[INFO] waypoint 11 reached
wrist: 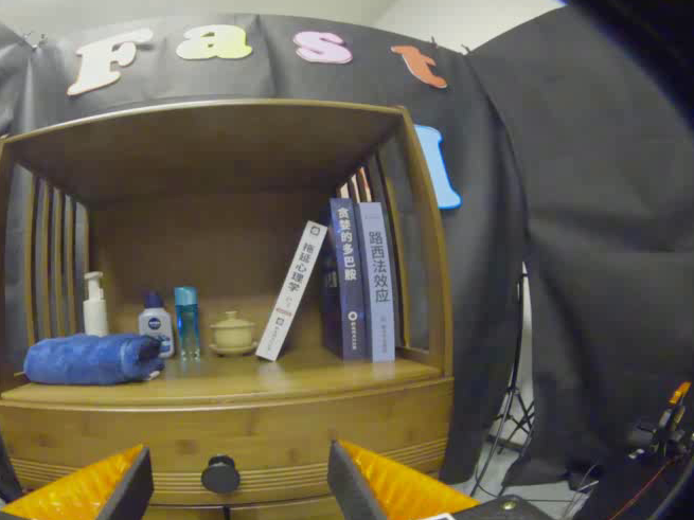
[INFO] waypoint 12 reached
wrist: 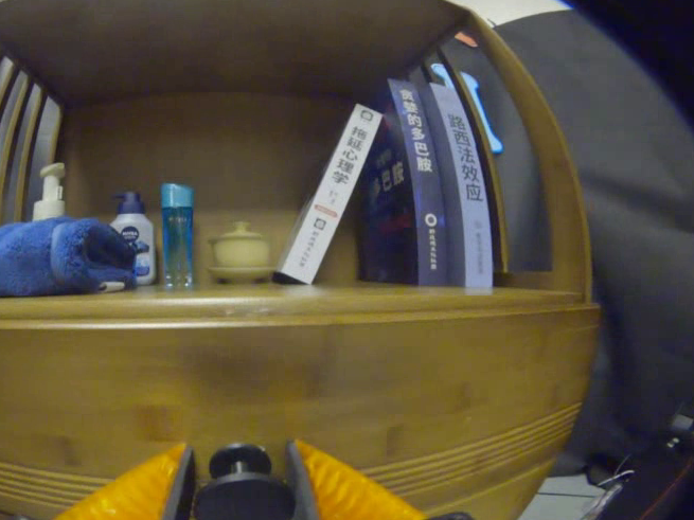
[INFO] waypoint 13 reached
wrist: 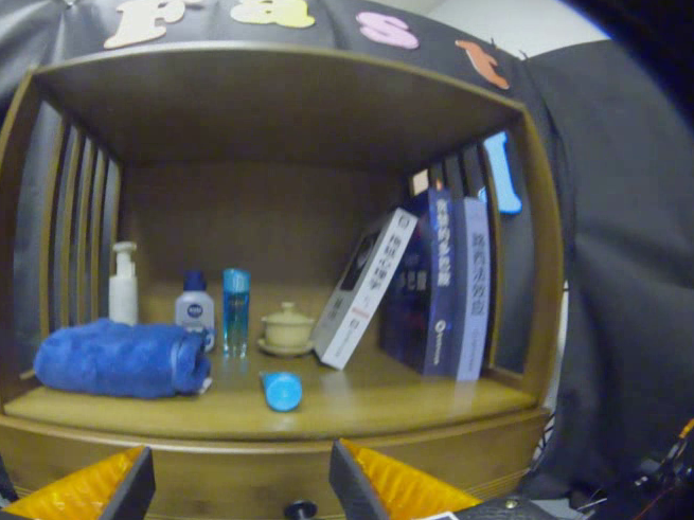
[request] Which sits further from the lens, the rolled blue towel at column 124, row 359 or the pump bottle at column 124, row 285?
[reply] The pump bottle
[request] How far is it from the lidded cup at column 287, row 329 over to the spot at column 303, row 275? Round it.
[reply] About 15 cm
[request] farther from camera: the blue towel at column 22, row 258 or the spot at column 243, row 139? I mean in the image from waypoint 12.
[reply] The spot at column 243, row 139
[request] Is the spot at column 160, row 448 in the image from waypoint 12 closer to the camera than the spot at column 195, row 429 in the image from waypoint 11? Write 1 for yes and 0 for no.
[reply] 1
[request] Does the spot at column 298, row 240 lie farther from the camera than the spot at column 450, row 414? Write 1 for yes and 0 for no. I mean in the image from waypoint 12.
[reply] 1
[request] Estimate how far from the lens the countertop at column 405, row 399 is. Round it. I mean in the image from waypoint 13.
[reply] About 33 cm
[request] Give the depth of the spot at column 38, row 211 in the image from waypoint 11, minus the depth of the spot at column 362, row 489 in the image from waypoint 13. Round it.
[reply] 30 cm
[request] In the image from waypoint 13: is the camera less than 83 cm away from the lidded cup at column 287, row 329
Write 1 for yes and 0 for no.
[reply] 1
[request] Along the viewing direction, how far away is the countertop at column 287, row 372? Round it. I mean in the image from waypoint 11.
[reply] About 42 cm
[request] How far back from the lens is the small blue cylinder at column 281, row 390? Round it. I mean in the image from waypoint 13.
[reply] About 27 cm
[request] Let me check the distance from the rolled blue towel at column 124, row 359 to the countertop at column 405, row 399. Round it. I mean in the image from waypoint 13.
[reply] About 28 cm
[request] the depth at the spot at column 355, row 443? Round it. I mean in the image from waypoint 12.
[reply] About 14 cm
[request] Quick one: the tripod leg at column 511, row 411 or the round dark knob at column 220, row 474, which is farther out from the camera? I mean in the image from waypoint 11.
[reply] The tripod leg
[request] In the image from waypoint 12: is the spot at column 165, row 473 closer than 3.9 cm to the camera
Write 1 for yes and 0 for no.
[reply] 0
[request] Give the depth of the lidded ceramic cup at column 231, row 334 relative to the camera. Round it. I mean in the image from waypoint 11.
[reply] About 54 cm
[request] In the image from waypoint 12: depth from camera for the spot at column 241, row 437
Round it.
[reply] About 12 cm
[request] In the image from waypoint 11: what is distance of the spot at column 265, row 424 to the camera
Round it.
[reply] About 29 cm
